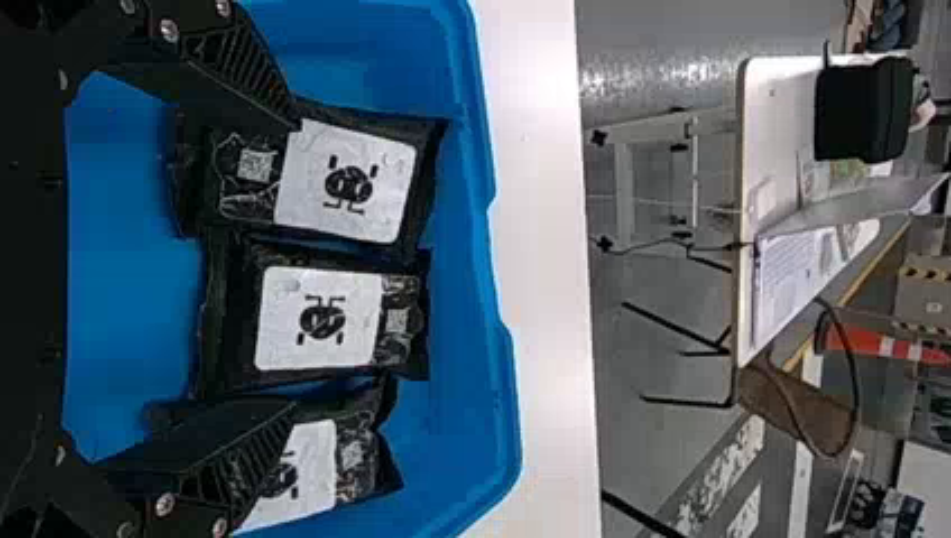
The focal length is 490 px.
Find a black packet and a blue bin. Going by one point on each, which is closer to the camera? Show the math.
Black packet: at (330, 182), depth ~ 24.6 cm
Blue bin: at (382, 54), depth ~ 28.4 cm
Compare the depths: 24.6 < 28.4
Answer: black packet
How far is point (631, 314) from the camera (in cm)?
205.5
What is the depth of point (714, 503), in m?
3.082
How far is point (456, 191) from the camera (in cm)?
28.6
